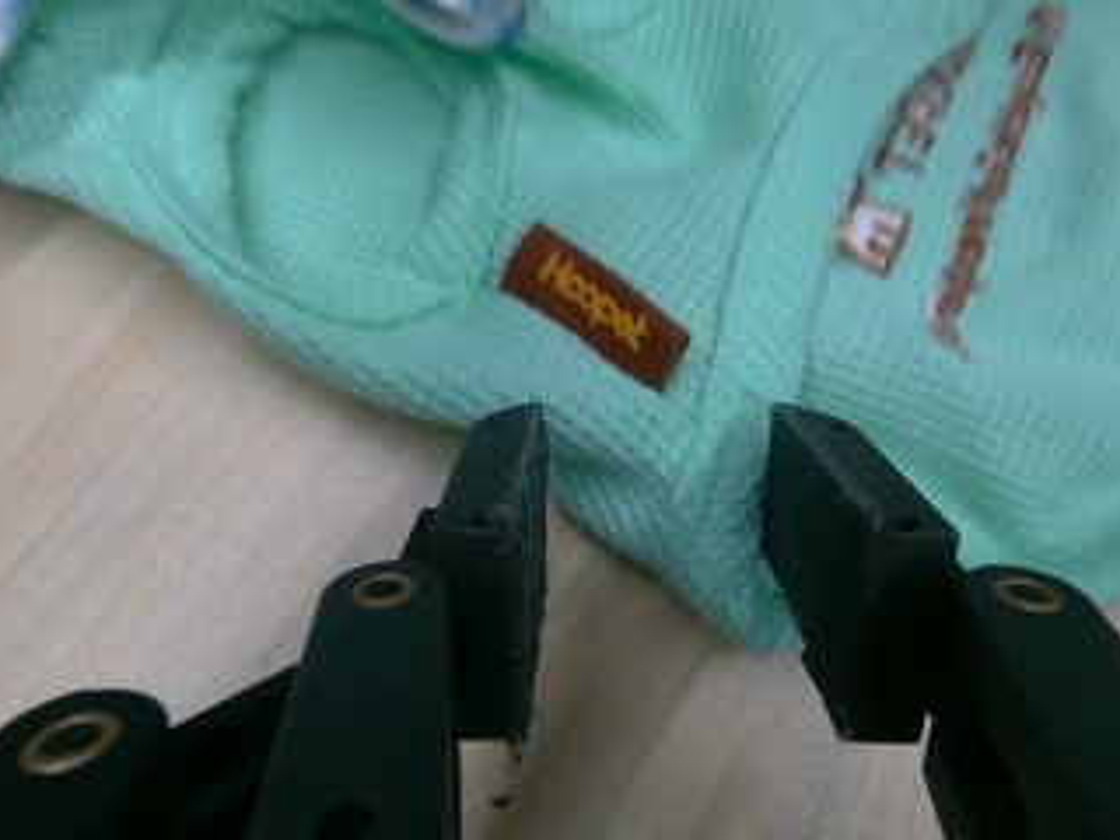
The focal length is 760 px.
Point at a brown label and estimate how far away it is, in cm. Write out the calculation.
Location: (596, 302)
Edge pixels: (515, 251), (676, 362)
Apparent size = √((676 − 515)² + (362 − 251)²) = 196 px
Physical size ≈ 2.6 cm
Distance from the camera = focal length × physical size ÷ apparent size = 760 × 2.6 ÷ 196 = 10.1 cm
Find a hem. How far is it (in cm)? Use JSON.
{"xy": [691, 526], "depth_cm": 9.4}
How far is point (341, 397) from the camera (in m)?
0.124
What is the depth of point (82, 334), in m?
0.124
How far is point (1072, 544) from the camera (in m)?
0.124
